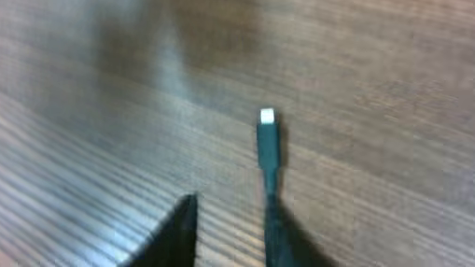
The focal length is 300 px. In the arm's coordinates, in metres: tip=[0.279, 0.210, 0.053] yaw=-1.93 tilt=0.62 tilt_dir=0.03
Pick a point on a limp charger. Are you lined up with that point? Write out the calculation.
Limp charger: at (269, 160)
Where the gripper would land if it went straight down: (263, 183)
Error right in the image ≈ 0.003 m
Error up in the image ≈ 0.012 m
Image right, in the arm's axes = (cos(yaw), sin(yaw)) = (cos(-1.93), sin(-1.93)) = (-0.352, -0.936)
Image up, in the arm's axes = (-sin(yaw), cos(yaw)) = (0.936, -0.352)
Move = error right × image right + error up × image up = 0.003 × (-0.352, -0.936) + 0.012 × (0.936, -0.352) = (0.010, -0.007) m
Goal = tip + move = (0.279, 0.210) + (0.010, -0.007) = (0.289, 0.203) m
Length of the move = √(0.010² + (-0.007)²) = 0.012 m
Lined up (within 0.02 m)? 0.012 < 0.02, so yes
